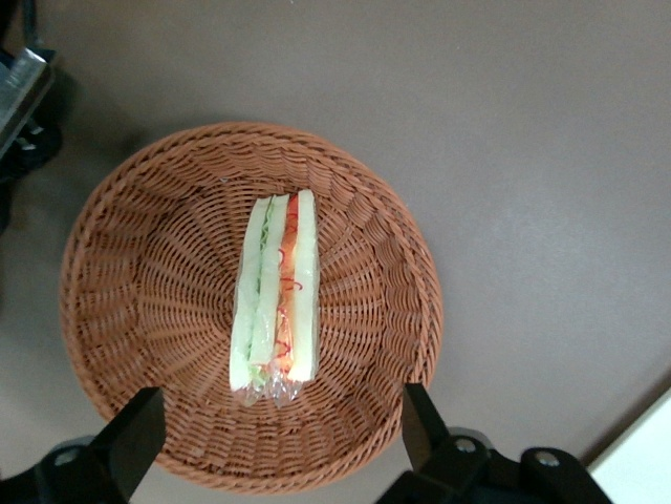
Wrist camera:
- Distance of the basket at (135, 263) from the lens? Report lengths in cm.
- 34.6 cm
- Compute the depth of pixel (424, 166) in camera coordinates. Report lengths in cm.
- 33.0 cm
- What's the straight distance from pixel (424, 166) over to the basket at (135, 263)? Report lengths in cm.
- 25.6 cm
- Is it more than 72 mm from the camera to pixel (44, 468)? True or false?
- True
